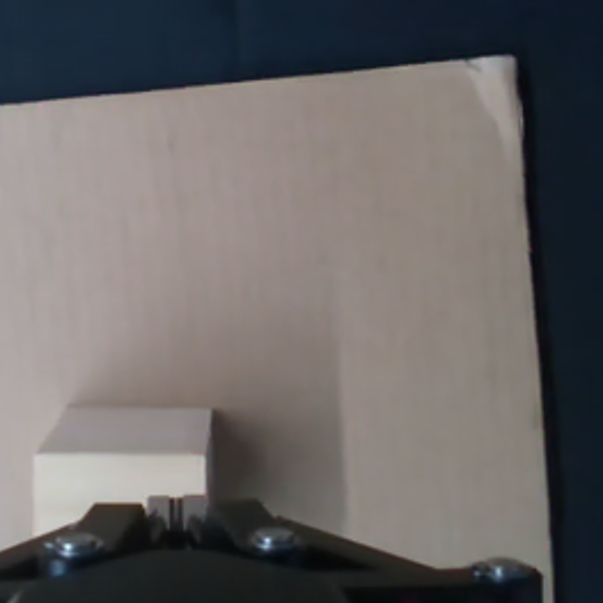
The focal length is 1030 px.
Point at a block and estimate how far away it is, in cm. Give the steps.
Position in the image: (124, 455)
Edge pixels: (35, 471), (209, 471)
Span in pixels = 209 - 35 = 174 px
Actual span: about 6.0 cm
Depth = focal length * actual span / span in pixels = 1030 * 6.0 / 174 = 35.5 cm
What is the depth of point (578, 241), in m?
0.405
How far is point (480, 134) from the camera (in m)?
0.400
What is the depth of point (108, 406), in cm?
41.7
